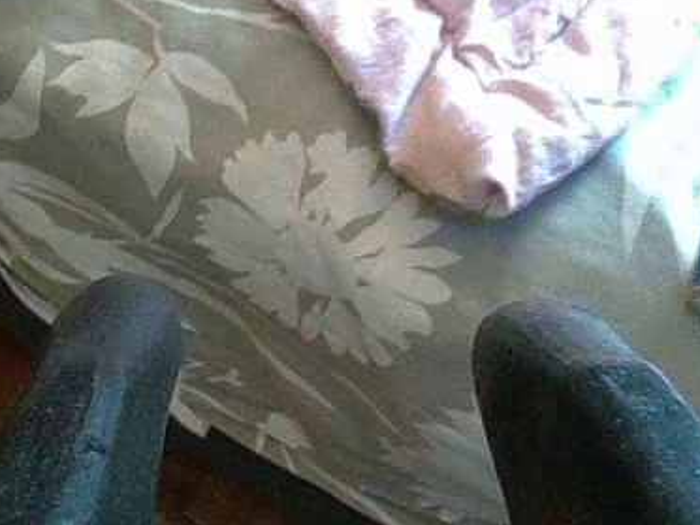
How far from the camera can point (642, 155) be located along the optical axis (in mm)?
300

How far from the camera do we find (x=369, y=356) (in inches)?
12.55

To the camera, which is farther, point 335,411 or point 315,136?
point 335,411

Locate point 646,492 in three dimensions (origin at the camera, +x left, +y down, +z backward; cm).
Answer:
(-2.5, 1.9, -6.5)

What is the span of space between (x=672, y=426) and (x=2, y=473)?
0.189 feet

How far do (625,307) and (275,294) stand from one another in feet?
0.45

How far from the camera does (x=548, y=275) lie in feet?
0.94

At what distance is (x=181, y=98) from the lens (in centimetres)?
30.2

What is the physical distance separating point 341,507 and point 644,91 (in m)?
0.32

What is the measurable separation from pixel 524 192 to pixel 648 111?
0.272 feet

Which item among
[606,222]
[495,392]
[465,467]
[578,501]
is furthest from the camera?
[465,467]

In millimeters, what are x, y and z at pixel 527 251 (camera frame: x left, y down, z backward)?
(-65, -4, -288)

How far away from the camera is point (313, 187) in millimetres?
296

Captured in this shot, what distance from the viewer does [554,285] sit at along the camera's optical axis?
28.7 centimetres

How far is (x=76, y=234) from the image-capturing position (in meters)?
0.37

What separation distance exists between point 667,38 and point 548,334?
10.15 inches

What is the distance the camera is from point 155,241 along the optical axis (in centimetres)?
34.3

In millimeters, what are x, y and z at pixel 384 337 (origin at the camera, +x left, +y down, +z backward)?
(-13, 31, -306)

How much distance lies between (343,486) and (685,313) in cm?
22.6

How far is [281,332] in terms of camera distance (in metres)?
0.34

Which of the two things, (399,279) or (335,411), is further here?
(335,411)

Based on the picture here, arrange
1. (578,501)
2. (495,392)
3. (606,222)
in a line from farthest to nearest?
(606,222)
(495,392)
(578,501)
